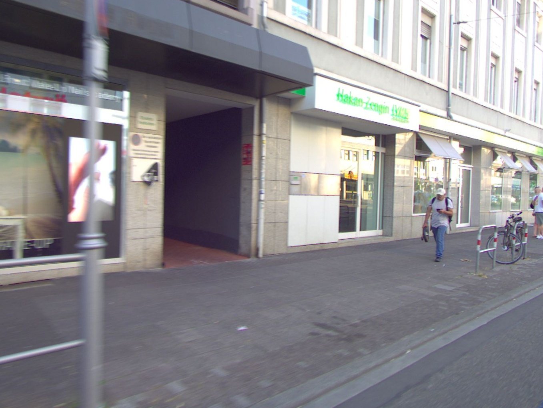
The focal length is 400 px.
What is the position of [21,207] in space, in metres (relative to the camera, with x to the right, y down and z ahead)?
(-3.70, 0.05, 5.63)

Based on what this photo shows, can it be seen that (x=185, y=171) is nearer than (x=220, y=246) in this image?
No

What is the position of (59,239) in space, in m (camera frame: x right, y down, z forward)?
(-3.08, 0.49, 5.58)

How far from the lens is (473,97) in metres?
15.4

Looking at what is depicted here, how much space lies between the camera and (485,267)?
819cm

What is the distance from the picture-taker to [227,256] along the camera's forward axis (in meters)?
7.88

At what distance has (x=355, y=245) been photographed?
10230 millimetres

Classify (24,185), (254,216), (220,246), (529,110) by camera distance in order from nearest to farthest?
1. (24,185)
2. (254,216)
3. (220,246)
4. (529,110)

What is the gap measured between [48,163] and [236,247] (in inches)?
156

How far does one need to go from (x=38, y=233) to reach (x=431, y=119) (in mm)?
10861

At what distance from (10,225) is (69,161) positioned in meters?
1.14

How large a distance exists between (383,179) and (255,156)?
539 cm

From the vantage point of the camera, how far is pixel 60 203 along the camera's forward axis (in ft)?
18.6

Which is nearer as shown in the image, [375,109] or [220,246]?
[220,246]

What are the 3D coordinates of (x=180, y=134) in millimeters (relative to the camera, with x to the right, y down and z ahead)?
(-2340, -1706, 10003)

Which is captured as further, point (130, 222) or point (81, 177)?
point (130, 222)

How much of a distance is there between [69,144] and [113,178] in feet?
2.67

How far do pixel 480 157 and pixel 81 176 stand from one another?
1528 cm

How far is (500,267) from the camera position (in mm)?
8231

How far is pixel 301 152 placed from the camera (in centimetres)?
896

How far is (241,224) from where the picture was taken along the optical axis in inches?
326

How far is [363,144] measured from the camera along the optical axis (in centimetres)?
1114

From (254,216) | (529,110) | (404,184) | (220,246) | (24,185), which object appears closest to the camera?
(24,185)
